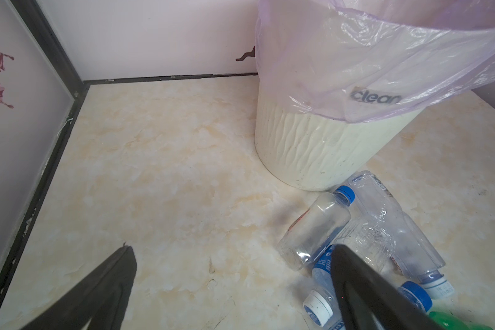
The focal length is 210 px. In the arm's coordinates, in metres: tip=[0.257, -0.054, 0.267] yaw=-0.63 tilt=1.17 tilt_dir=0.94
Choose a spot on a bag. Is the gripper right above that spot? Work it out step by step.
Bag: at (377, 39)
Spot straight below the gripper: (226, 308)
Error right in the image ≈ 0.121 m
Error up in the image ≈ 0.145 m
Image right, in the arm's axes = (cos(yaw), sin(yaw)) = (cos(-0.63), sin(-0.63)) = (0.808, -0.589)
Image up, in the arm's axes = (-sin(yaw), cos(yaw)) = (0.589, 0.808)
Move = error right · image right + error up · image up = 0.121 · (0.808, -0.589) + 0.145 · (0.589, 0.808) = (0.183, 0.046) m
Goal = tip + move = (0.257, -0.054) + (0.183, 0.046) = (0.440, -0.008) m
Length of the move = √(0.183² + 0.046²) = 0.189 m
Lined up (within 0.02 m)? 0.189 ≥ 0.02, so no
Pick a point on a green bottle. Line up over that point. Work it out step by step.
Green bottle: at (449, 321)
Spot straight below the gripper: (226, 308)
Error right in the image ≈ 0.285 m
Error up in the image ≈ -0.016 m
Image right, in the arm's axes = (cos(yaw), sin(yaw)) = (cos(-0.63), sin(-0.63)) = (0.808, -0.589)
Image up, in the arm's axes = (-sin(yaw), cos(yaw)) = (0.589, 0.808)
Move = error right · image right + error up · image up = 0.285 · (0.808, -0.589) + (-0.016) · (0.589, 0.808) = (0.221, -0.181) m
Goal = tip + move = (0.257, -0.054) + (0.221, -0.181) = (0.478, -0.235) m
Length of the move = √(0.221² + (-0.181)²) = 0.286 m
Lined up before the move (within 0.02 m)? 0.286 ≥ 0.02, so no
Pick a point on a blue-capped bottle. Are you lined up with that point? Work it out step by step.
Blue-capped bottle: at (312, 231)
Spot straight below the gripper: (226, 308)
Error right in the image ≈ 0.128 m
Error up in the image ≈ 0.082 m
Image right, in the arm's axes = (cos(yaw), sin(yaw)) = (cos(-0.63), sin(-0.63)) = (0.808, -0.589)
Image up, in the arm's axes = (-sin(yaw), cos(yaw)) = (0.589, 0.808)
Move = error right · image right + error up · image up = 0.128 · (0.808, -0.589) + 0.082 · (0.589, 0.808) = (0.152, -0.009) m
Goal = tip + move = (0.257, -0.054) + (0.152, -0.009) = (0.409, -0.063) m
Length of the move = √(0.152² + (-0.009)²) = 0.152 m
Lined up (within 0.02 m)? 0.152 ≥ 0.02, so no
